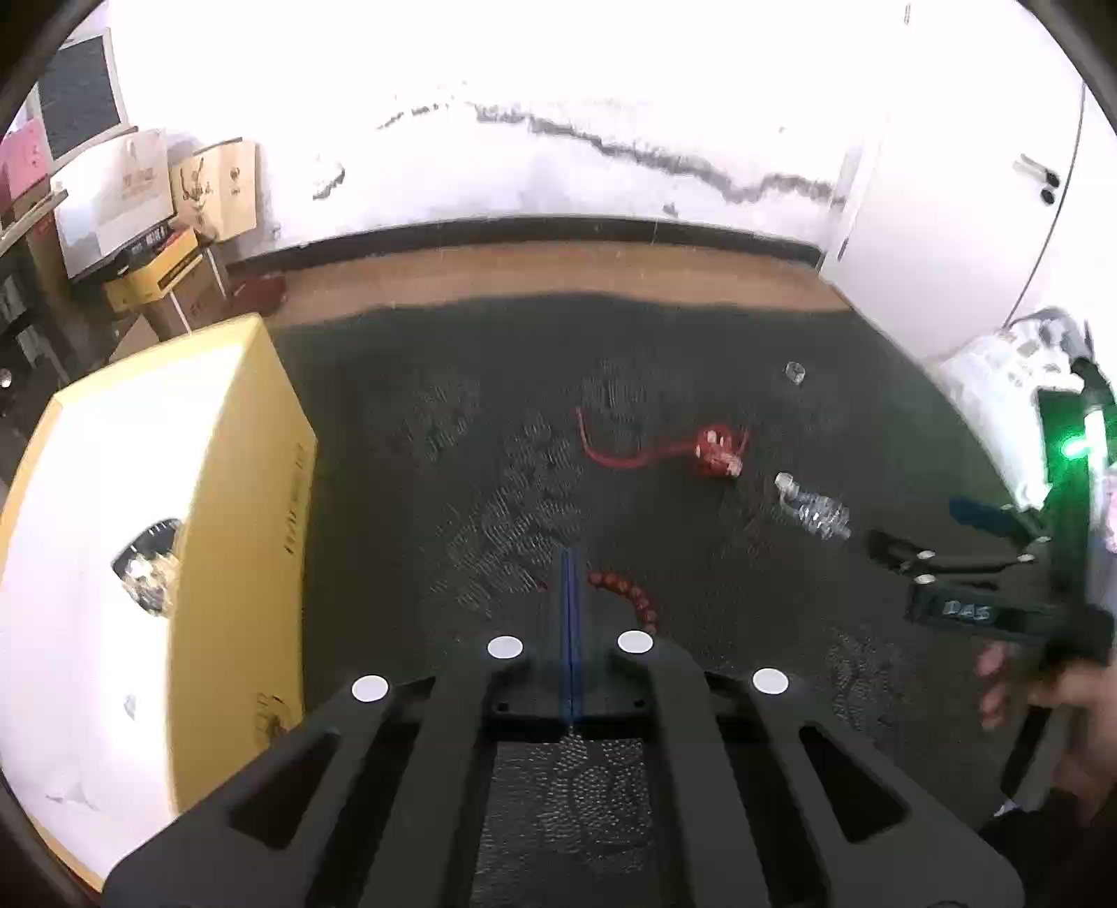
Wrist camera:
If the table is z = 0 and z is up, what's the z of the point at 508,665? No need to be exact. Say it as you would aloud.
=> Thirteen centimetres
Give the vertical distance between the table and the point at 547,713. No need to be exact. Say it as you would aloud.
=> Fourteen centimetres
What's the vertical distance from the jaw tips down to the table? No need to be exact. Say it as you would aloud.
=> Ten centimetres
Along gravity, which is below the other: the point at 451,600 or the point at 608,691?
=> The point at 451,600
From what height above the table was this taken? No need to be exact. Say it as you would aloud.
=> Twenty-two centimetres
